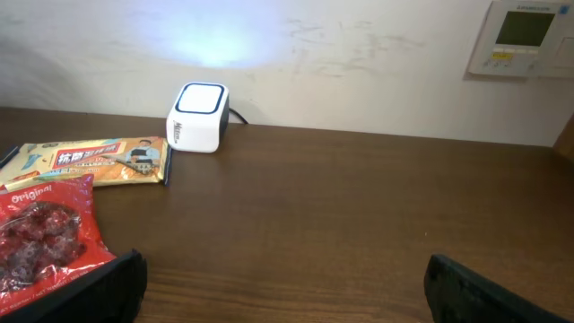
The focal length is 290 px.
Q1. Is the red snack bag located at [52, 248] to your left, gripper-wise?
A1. yes

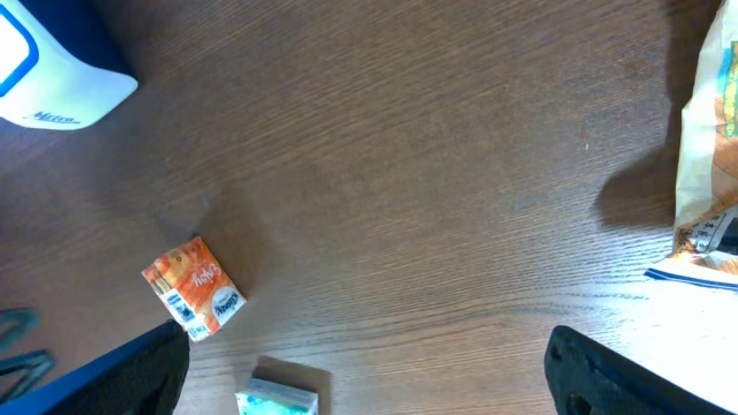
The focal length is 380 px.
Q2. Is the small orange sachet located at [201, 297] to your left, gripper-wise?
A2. yes

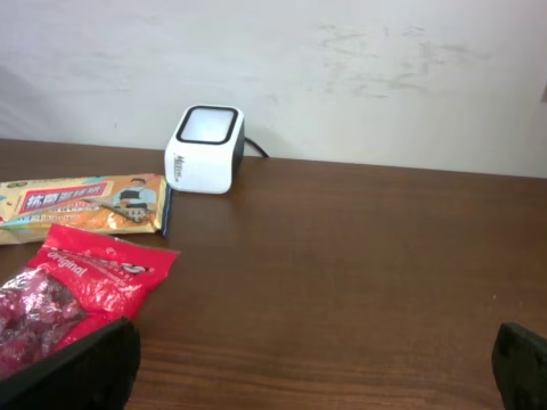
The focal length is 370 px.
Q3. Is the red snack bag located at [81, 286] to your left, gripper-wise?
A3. yes

